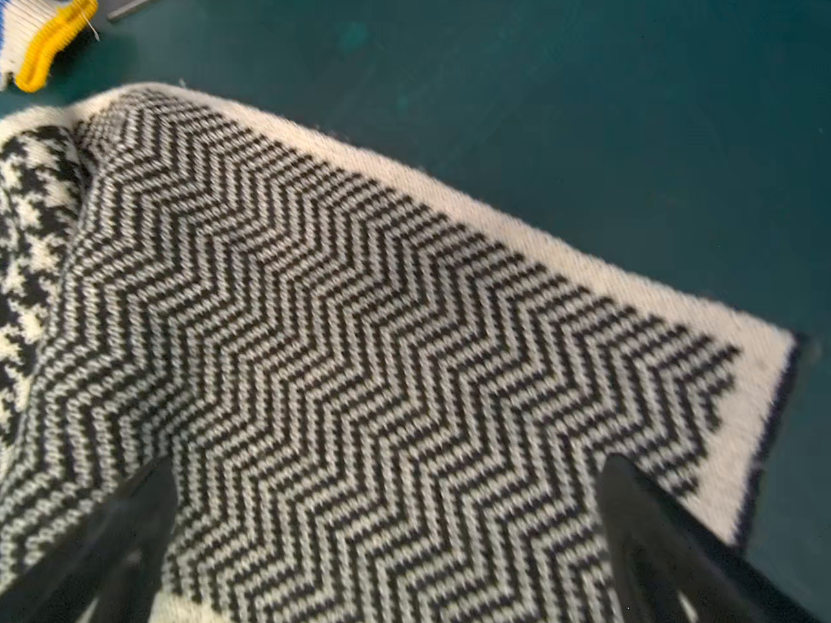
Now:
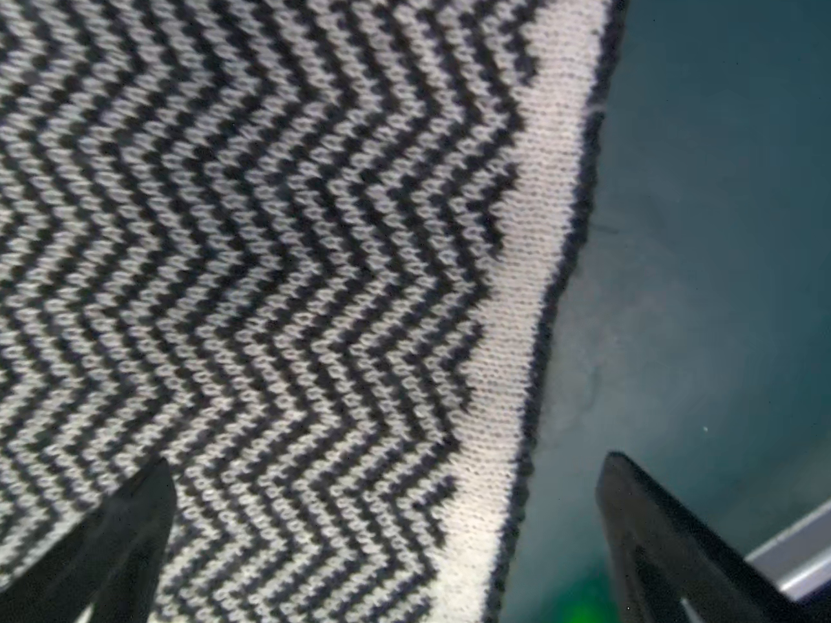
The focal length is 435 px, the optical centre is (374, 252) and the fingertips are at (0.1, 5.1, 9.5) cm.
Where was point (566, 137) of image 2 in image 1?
[736, 476]
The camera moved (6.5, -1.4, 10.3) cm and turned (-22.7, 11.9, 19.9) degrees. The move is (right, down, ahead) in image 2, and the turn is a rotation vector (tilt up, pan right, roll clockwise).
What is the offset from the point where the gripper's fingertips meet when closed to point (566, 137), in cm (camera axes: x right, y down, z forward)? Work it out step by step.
In image 1: (736, 476)
Lens distortion: small, but non-square pixels can throw off triangulation
Depth by eye: about 11.6 cm
Right of the camera: about 5.1 cm
Down from the camera: about -2.8 cm
Offset = (right, down, depth) - fingertips = (5.1, -2.8, 11.6) - (0.1, 5.1, 9.5) = (5.0, -7.9, 2.1) cm
Would closing now pinch that exact spot? no
